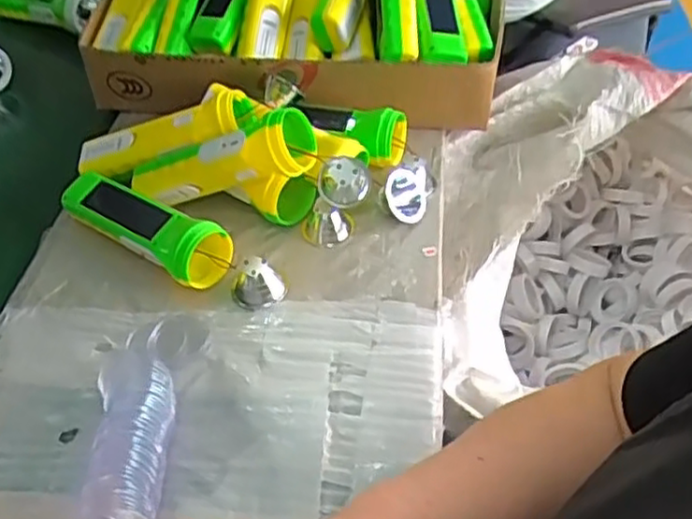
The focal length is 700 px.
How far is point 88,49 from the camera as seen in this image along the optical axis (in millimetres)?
570

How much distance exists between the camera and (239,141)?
0.495 meters

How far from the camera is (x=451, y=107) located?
61.2 cm

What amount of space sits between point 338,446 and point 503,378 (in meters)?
0.202

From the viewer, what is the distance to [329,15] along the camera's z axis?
1.738 ft

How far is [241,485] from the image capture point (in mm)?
425

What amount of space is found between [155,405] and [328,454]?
113 millimetres

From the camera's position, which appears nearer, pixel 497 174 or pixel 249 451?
pixel 249 451

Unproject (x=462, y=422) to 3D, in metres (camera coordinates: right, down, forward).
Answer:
(0.094, 0.131, 0.561)

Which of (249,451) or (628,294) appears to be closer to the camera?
(249,451)

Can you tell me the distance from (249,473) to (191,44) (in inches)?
13.34

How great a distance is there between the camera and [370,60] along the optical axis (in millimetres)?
559

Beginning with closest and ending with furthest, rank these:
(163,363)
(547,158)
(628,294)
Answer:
(163,363)
(547,158)
(628,294)

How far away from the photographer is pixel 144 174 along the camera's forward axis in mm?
535

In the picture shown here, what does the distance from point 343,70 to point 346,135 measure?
0.051 meters

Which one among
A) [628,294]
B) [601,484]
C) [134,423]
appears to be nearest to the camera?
[601,484]

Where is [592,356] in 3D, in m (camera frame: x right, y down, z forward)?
(0.259, 0.102, 0.736)

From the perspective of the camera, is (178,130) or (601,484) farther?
(178,130)

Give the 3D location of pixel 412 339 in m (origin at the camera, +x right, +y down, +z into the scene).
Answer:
(0.048, 0.057, 0.497)

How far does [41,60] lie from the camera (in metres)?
0.726

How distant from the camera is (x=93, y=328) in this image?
49.6cm

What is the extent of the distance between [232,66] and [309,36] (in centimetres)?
6.5

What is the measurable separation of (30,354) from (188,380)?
0.112 m
